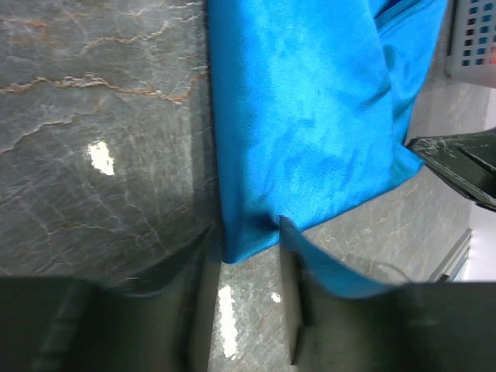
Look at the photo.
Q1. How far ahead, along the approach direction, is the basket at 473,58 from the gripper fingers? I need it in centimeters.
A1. roughly 24.6 cm

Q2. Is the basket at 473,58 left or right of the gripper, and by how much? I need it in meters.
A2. 0.250 m to the right

